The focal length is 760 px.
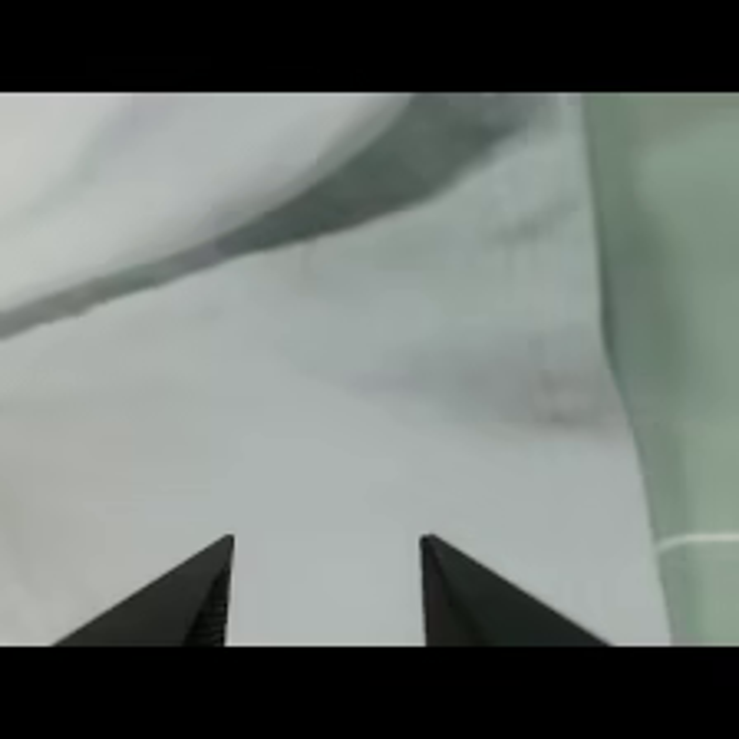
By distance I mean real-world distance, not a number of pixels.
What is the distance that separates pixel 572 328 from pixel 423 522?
7.8cm

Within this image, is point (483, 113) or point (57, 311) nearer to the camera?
point (483, 113)

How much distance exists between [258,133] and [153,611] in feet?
0.518

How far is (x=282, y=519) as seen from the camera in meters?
0.276

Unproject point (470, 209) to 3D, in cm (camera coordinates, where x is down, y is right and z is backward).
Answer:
(-5.4, 4.0, -20.2)

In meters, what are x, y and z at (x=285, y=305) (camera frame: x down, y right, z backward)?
(-0.035, -0.012, -0.249)

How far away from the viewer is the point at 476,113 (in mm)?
194

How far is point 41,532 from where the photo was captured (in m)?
0.383

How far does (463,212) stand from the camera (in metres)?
0.203

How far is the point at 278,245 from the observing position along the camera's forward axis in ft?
0.804

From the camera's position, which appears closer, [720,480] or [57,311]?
[720,480]

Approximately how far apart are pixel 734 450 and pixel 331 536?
13.1cm

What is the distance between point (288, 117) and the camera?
230 millimetres

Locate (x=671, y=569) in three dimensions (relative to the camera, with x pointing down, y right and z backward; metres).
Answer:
(0.040, 0.089, -0.193)

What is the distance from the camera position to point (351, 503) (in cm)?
25.3

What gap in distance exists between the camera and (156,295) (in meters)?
0.287

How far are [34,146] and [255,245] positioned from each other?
12.1cm

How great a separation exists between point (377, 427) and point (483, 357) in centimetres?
4.4

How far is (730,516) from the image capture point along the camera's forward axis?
0.181m

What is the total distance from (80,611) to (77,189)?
8.15 inches

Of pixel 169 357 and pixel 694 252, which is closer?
pixel 694 252
